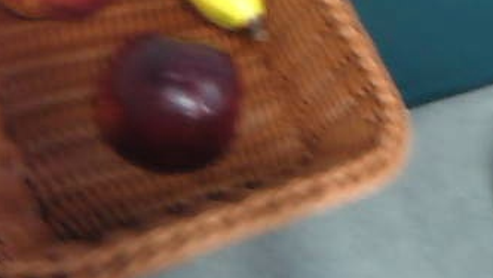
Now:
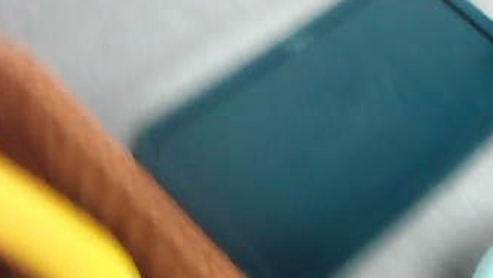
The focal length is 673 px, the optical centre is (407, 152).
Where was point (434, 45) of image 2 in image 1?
out of view
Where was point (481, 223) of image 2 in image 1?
out of view
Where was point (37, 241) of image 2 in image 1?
out of view
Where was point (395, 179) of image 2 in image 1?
out of view
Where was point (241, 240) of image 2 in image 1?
hidden
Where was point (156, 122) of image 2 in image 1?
out of view
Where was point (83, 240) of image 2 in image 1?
out of view
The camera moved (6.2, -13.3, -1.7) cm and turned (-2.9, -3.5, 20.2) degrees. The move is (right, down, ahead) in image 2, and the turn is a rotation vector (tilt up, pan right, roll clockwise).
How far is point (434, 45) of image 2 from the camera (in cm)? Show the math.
In image 1: out of view, so can't triangulate
Depth by eye ≈ 50.9 cm
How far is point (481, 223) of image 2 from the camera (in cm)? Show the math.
In image 1: out of view, so can't triangulate
Depth by eye ≈ 44.9 cm
